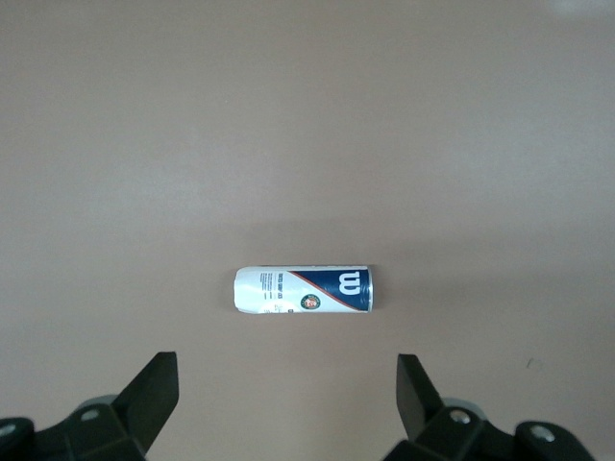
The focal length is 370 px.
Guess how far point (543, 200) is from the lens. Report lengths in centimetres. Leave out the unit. 61.6
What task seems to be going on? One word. Grasping
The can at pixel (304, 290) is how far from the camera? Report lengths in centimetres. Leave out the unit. 56.0
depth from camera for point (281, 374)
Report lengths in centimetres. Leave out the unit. 64.4
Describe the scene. A white and dark blue cylindrical can with a red stripe lies on its side on a plain, beige-grey surface. Two black gripper fingers reach in from the bottom left and bottom right, with the can beyond them and not yet held.
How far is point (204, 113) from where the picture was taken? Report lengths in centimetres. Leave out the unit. 61.0
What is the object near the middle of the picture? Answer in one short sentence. It is a white and dark blue cylindrical can lying on its side.
